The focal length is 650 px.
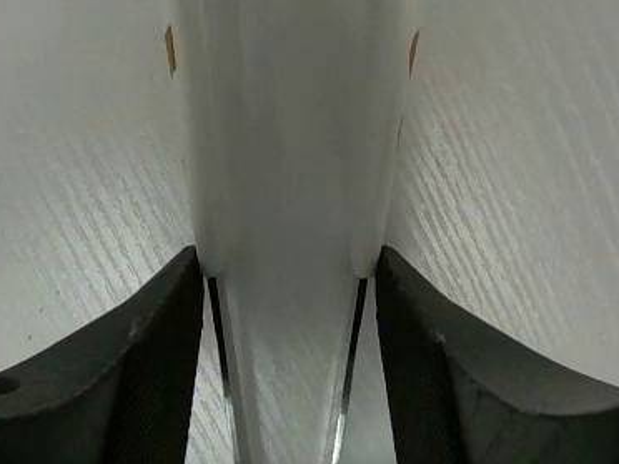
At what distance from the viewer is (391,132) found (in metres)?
0.145

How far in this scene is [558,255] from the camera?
15.3 centimetres

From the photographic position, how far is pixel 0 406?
0.066 meters

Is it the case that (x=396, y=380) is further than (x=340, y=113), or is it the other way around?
(x=340, y=113)

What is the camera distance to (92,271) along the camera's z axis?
0.154 m

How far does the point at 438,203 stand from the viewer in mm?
150

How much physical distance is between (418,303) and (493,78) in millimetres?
60

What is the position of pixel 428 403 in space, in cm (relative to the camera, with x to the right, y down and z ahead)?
(1.7, 2.4, 9.4)

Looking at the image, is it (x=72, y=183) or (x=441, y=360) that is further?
(x=72, y=183)

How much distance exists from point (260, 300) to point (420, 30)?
7.2 cm

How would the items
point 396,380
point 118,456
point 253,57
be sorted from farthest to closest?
1. point 253,57
2. point 396,380
3. point 118,456

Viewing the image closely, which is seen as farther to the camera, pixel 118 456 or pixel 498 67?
pixel 498 67

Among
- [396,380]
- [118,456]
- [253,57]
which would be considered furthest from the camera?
[253,57]

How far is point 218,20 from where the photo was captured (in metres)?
0.139

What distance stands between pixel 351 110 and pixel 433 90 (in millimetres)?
19

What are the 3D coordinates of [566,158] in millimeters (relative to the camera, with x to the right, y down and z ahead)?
(58, -17, 147)

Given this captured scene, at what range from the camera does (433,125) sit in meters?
0.145

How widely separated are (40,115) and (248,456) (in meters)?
0.096

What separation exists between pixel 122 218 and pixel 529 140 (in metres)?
0.095

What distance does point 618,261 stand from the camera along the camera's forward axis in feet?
0.504

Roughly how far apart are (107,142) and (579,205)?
10.9 centimetres

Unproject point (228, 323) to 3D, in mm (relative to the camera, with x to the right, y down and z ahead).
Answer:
(-19, 21, 157)

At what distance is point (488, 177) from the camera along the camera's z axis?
0.148 meters
